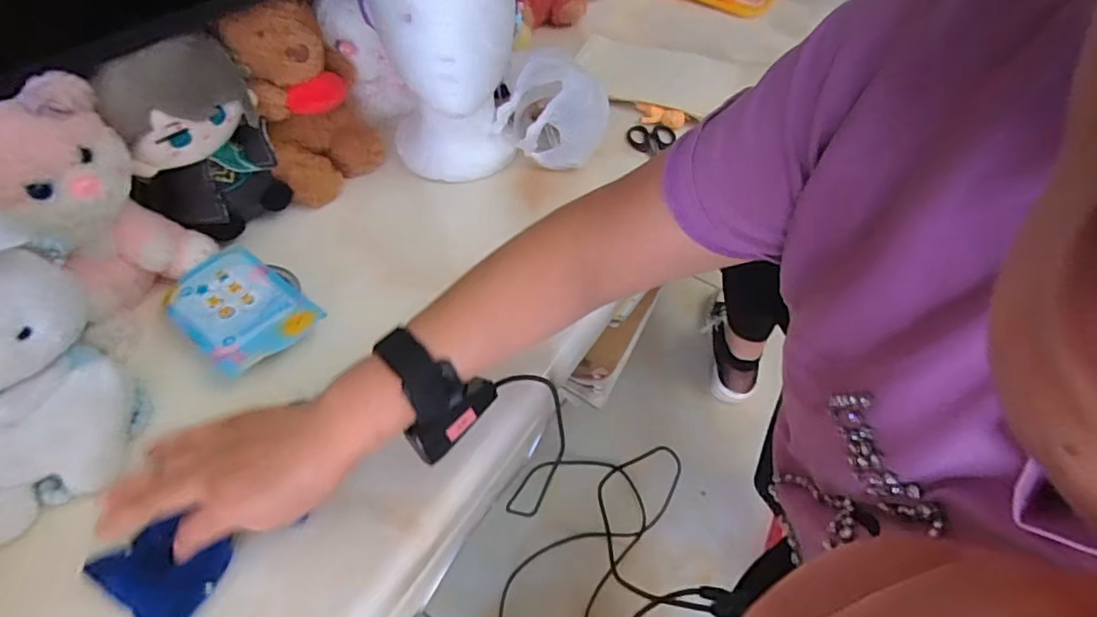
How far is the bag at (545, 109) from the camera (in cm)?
67.4
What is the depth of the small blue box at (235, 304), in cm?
50.3
